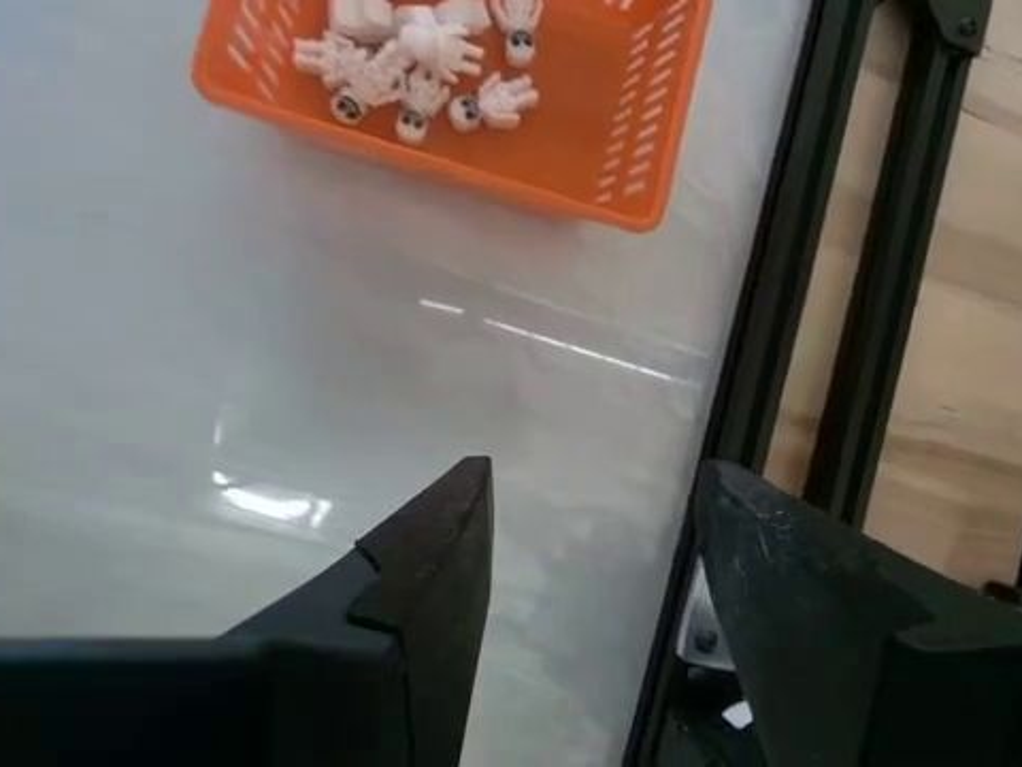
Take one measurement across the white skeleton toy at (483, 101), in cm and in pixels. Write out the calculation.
Actual size: about 3.4 cm
Edges: (449, 103), (536, 99)
Size in pixels = sqrt((536 - 449)^2 + (103 - 99)^2) = 87 px
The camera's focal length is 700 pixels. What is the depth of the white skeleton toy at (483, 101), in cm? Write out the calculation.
Depth = focal length * actual size / size in pixels = 700 * 3.4 / 87 = 27.4 cm
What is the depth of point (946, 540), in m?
0.34
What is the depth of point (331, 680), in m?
0.04
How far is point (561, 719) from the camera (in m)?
0.29
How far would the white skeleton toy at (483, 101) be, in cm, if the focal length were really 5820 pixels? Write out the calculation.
Depth = focal length * actual size / size in pixels = 5820 * 3.4 / 87 = 227.4 cm
